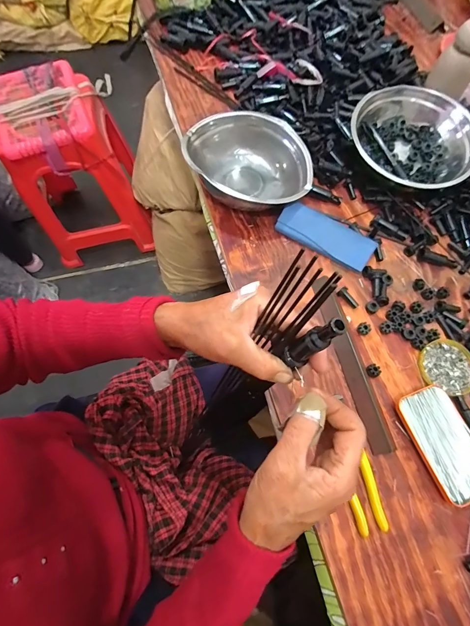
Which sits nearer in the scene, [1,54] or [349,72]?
[349,72]

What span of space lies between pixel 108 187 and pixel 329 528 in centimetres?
112.9

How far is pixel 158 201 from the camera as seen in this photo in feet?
3.58

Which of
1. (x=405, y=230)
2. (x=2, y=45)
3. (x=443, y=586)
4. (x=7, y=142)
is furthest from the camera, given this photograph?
(x=2, y=45)

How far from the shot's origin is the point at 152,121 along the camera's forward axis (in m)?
0.98

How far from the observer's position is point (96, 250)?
1.37m

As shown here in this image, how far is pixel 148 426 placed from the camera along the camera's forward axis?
19.29 inches

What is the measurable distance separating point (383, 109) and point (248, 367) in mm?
598

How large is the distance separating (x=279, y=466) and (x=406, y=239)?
0.49 meters

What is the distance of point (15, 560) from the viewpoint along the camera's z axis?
8.50 inches

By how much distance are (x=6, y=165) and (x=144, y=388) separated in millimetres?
875

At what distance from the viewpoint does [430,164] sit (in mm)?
609

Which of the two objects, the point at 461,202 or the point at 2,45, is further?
the point at 2,45

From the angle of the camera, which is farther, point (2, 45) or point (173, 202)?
point (2, 45)

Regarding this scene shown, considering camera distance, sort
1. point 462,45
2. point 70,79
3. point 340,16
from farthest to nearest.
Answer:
point 70,79
point 340,16
point 462,45

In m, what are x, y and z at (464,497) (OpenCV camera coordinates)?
(0.288, 0.232, 0.384)

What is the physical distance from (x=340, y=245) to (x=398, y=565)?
1.474 ft

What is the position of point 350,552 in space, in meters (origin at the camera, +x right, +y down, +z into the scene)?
(0.138, 0.287, 0.366)

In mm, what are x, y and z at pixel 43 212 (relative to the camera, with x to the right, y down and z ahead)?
(-643, -332, 1139)

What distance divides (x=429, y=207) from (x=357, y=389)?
386 millimetres

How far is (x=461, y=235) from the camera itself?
0.58 meters

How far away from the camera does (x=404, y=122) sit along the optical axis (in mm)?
636

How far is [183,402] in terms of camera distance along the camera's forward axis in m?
0.52
